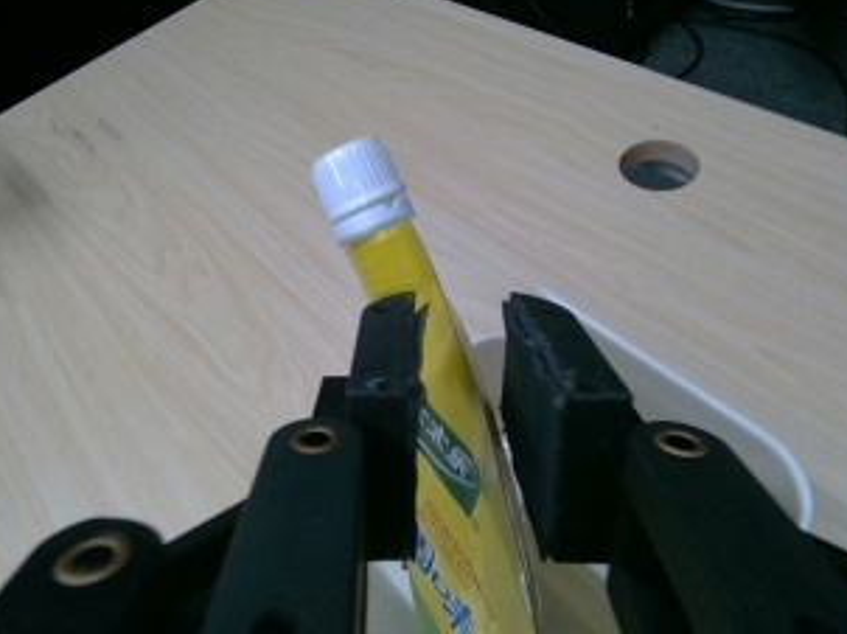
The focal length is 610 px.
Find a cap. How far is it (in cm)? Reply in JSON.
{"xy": [357, 178], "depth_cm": 13.0}
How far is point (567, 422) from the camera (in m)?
0.074
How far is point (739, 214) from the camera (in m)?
0.360
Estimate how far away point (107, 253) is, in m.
0.452
